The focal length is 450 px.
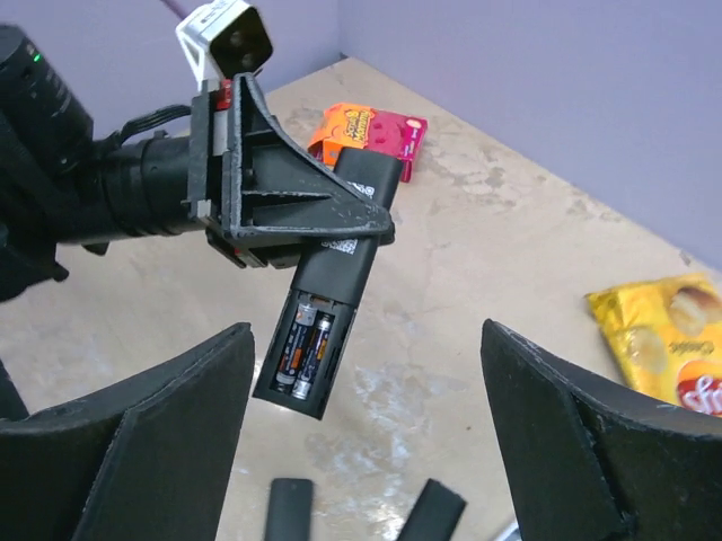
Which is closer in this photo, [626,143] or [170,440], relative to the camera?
[170,440]

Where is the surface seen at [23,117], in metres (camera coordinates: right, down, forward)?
(-0.164, -0.076, 0.207)

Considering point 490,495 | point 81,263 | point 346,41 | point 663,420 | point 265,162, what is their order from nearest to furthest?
point 663,420
point 265,162
point 490,495
point 81,263
point 346,41

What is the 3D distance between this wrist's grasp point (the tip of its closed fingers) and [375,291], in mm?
376

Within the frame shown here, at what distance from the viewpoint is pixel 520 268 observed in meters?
0.555

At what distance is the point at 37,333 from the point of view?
475 millimetres

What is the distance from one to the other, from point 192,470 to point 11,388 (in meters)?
0.473

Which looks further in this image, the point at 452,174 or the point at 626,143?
the point at 452,174

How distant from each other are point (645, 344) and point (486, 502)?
235 mm

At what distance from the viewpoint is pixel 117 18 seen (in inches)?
22.40

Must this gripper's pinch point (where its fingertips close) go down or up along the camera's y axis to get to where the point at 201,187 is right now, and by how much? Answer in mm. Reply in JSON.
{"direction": "up", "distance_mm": 64}

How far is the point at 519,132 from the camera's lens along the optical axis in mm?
675

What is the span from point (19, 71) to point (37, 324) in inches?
14.96

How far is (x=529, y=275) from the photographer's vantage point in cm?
54.9

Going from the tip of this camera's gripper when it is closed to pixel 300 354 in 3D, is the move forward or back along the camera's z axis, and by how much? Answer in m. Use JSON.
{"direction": "forward", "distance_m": 0.082}

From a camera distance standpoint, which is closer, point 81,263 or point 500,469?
point 500,469

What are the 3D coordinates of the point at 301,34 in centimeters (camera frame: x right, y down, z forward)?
(-12.1, -43.3, 78.4)

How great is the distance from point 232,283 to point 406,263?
211 mm

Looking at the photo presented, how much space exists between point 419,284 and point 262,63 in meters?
0.311

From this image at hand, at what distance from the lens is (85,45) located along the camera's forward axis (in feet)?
1.841

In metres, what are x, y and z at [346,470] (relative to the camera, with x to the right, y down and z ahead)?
(-0.021, 0.177, 0.406)

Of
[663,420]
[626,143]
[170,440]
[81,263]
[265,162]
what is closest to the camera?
[663,420]

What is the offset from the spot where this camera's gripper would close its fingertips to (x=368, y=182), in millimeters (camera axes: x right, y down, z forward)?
(0, -71, 98)

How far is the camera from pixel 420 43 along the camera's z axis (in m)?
0.722

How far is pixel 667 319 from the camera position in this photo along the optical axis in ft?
1.572

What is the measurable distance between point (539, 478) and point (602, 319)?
1.511ft

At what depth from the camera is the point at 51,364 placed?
1.491 feet
